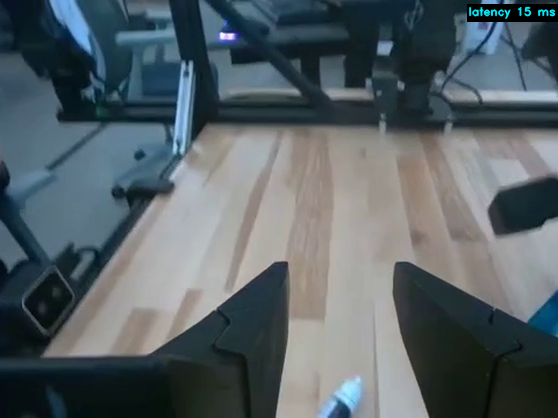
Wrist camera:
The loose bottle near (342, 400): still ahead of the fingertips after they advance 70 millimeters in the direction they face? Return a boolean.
true
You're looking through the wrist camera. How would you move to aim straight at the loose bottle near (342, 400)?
15 millimeters right, then 156 millimeters down
